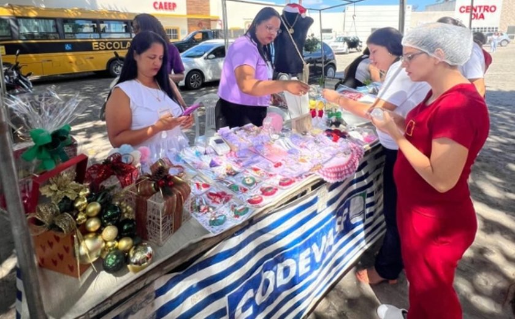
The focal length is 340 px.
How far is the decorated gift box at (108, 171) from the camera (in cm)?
128.5
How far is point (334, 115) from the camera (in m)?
2.65
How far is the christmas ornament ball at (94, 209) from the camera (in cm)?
108.1
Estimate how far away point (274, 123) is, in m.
2.38
